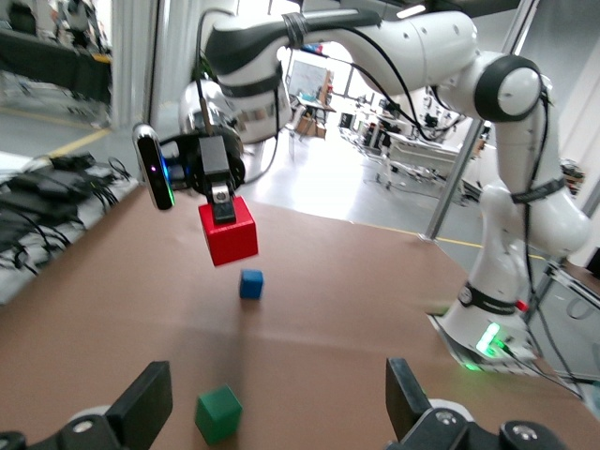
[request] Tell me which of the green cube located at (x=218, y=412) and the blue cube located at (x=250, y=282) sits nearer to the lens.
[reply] Checking the green cube located at (x=218, y=412) against the blue cube located at (x=250, y=282), the one with less depth is the green cube.
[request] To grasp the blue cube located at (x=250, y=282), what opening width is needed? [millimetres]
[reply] The true width of the blue cube located at (x=250, y=282) is 55 mm.
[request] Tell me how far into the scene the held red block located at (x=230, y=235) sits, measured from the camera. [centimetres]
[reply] The depth of the held red block located at (x=230, y=235) is 36.7 cm.
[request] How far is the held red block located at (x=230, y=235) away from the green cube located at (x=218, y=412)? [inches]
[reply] The vector from the held red block located at (x=230, y=235) to the green cube located at (x=218, y=412) has a length of 11.6 in.
